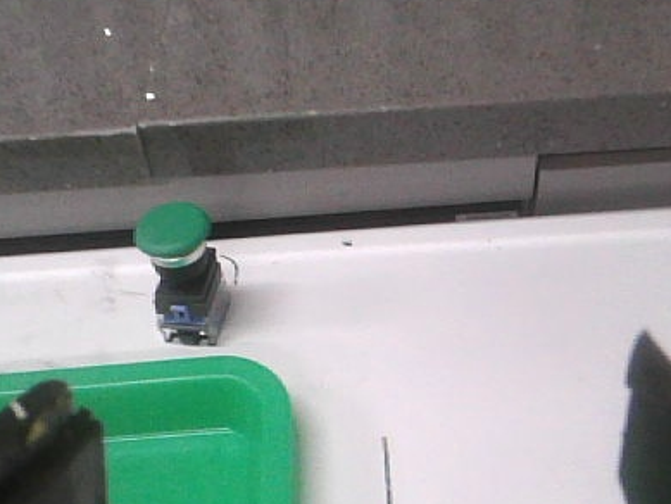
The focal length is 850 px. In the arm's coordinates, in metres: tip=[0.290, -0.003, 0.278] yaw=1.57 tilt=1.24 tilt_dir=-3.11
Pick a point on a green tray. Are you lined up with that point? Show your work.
Green tray: pixel (199, 430)
Going straight down, the gripper lands: below the image
Offset right in the image ≈ -0.098 m
Offset up in the image ≈ 0.181 m
Image right, in the arm's axes = (cos(yaw), sin(yaw)) = (cos(1.57), sin(1.57)) = (0.001, 1.000)
Image up, in the arm's axes = (-sin(yaw), cos(yaw)) = (-1.000, 0.001)
Move = offset right × image right + offset up × image up = -0.098 × (0.001, 1.000) + 0.181 × (-1.000, 0.001) = (-0.181, -0.098) m
Goal = tip + move = (0.290, -0.003) + (-0.181, -0.098) = (0.109, -0.101) m
Length of the move = √((-0.181)² + (-0.098)²) = 0.206 m
Lined up (within 0.02 m)? 0.206 ≥ 0.02, so no
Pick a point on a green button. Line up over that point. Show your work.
Green button: pixel (173, 230)
Going straight down, the gripper lands: below the image
Offset right in the image ≈ -0.105 m
Offset up in the image ≈ 0.248 m
Image right, in the arm's axes = (cos(yaw), sin(yaw)) = (cos(1.57), sin(1.57)) = (0.001, 1.000)
Image up, in the arm's axes = (-sin(yaw), cos(yaw)) = (-1.000, 0.001)
Move = offset right × image right + offset up × image up = -0.105 × (0.001, 1.000) + 0.248 × (-1.000, 0.001) = (-0.248, -0.105) m
Goal = tip + move = (0.290, -0.003) + (-0.248, -0.105) = (0.042, -0.108) m
Length of the move = √((-0.248)² + (-0.105)²) = 0.269 m
Lined up before the move (within 0.02 m)? 0.269 ≥ 0.02, so no
